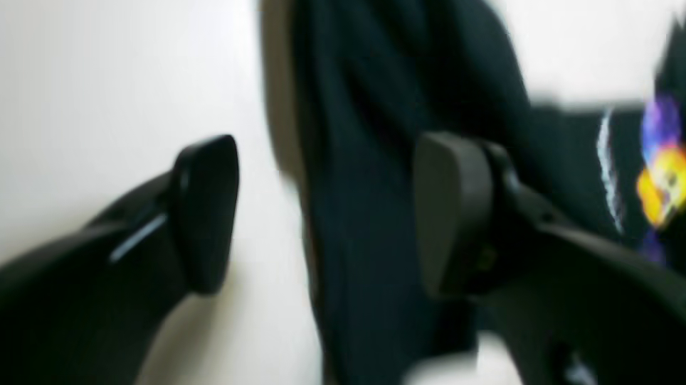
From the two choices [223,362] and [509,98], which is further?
[509,98]

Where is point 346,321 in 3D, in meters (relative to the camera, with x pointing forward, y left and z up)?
(0.199, -0.002, -0.065)

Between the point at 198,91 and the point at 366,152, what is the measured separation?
0.085 m

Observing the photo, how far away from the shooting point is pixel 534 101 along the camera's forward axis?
254mm

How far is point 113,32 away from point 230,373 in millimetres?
145

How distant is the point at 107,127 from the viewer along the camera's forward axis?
0.136m

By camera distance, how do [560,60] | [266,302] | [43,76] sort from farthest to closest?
[560,60], [266,302], [43,76]

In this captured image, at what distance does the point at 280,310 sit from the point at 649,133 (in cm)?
35.1

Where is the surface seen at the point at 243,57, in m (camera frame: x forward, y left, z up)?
(0.158, 0.041, 0.056)

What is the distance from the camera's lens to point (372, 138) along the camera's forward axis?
0.645 feet

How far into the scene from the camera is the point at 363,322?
0.204 meters

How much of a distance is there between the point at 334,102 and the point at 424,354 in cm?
15.5

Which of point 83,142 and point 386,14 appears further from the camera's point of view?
point 386,14

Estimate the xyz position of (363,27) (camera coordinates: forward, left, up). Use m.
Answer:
(0.190, -0.010, 0.083)

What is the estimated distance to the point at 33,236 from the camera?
0.420 ft

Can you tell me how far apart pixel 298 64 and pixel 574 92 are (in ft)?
0.715

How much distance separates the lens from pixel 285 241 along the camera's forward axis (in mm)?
176

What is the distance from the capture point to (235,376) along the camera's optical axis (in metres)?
0.171

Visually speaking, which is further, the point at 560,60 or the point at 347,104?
the point at 560,60

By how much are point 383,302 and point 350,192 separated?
65 mm

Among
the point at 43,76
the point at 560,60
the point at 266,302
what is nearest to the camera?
the point at 43,76

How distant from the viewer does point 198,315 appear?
0.159 meters

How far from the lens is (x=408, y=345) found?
0.223m
